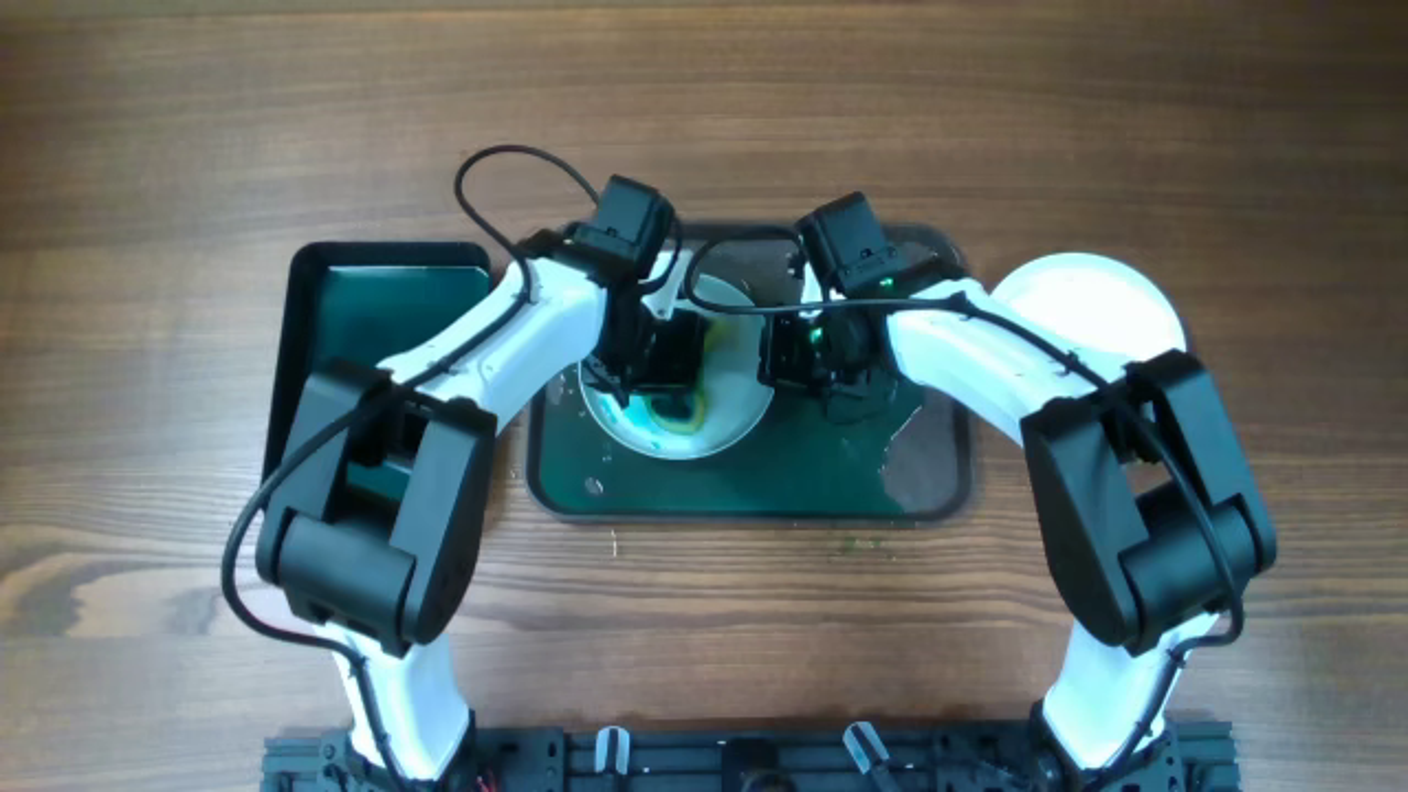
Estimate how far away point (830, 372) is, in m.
0.816
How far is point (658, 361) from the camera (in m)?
0.817
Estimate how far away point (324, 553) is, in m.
0.487
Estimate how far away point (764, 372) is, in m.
0.835
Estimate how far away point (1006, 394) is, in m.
0.550
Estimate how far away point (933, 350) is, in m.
0.625
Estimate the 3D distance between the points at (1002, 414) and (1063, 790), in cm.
31.0
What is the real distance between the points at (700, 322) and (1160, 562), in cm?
43.2
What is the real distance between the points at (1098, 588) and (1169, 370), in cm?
11.2
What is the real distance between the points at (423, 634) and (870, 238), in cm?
42.7
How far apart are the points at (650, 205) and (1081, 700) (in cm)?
44.4
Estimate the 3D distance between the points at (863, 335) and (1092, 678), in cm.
25.8
